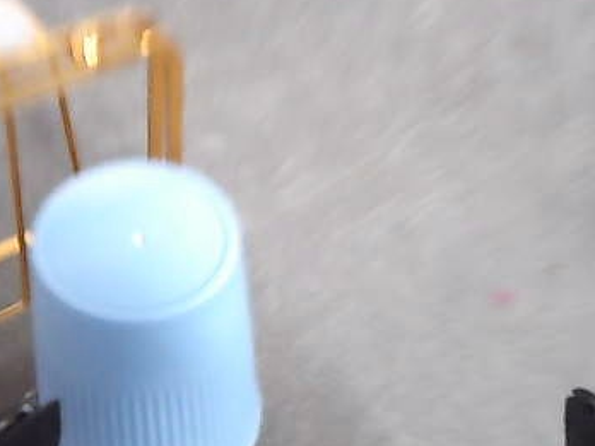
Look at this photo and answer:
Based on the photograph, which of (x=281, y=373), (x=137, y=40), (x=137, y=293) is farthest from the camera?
(x=281, y=373)

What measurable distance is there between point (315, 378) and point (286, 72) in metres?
0.198

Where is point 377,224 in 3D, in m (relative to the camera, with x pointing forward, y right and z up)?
(0.416, 0.043, -0.001)

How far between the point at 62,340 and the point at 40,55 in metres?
0.079

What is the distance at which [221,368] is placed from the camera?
0.235 metres

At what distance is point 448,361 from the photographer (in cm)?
37.3

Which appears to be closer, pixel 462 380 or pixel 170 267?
pixel 170 267

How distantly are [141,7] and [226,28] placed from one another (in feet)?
0.176

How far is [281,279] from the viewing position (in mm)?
388

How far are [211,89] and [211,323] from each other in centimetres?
26.2

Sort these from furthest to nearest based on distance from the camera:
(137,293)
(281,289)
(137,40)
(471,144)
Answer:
(471,144) → (281,289) → (137,40) → (137,293)

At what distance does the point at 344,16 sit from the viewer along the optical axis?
0.507 m

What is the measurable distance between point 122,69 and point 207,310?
0.278 meters

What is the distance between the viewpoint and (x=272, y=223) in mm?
407

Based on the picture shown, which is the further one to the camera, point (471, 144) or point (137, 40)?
point (471, 144)

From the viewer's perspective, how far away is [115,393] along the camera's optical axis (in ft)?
0.726

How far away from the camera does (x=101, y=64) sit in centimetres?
22.2

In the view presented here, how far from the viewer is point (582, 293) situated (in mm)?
407

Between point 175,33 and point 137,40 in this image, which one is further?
point 175,33

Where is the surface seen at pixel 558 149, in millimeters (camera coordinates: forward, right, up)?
(464, 155, 44)

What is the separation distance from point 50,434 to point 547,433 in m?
0.285

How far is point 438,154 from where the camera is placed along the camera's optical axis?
1.475 ft

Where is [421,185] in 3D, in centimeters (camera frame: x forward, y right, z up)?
(43.5, 7.0, 2.1)
